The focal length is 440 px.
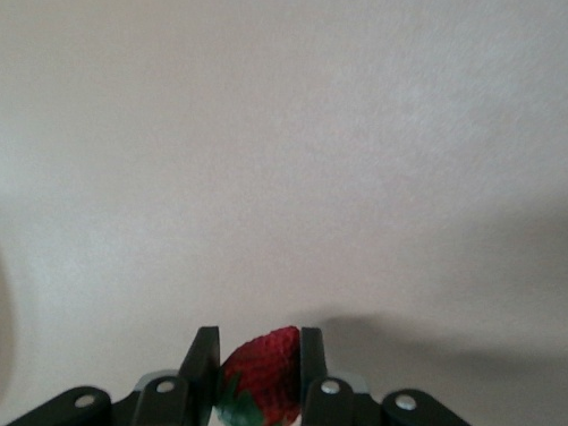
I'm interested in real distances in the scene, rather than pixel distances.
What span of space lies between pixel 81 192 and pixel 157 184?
0.211ft

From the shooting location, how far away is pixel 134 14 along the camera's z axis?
0.223m

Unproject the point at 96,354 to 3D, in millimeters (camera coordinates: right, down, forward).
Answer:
(-114, 86, 272)

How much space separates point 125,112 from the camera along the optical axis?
23.4 centimetres

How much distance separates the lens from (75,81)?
25.3 cm

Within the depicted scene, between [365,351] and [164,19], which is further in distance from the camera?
[164,19]

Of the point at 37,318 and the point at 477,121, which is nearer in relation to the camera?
the point at 477,121

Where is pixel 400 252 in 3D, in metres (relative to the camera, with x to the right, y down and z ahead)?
(0.044, 0.015, 0.165)

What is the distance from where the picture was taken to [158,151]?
225 millimetres

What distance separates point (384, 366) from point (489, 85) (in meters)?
0.111

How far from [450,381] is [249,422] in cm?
7.7

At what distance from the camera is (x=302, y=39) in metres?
0.176

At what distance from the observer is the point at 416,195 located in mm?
160

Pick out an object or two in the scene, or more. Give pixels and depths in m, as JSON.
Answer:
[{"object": "red strawberry", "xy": [261, 383], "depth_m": 0.134}]

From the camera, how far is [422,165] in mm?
157

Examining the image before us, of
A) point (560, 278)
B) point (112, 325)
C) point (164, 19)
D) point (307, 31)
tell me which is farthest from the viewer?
point (112, 325)

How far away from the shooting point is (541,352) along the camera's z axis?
14.5cm

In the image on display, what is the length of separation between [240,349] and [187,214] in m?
0.091
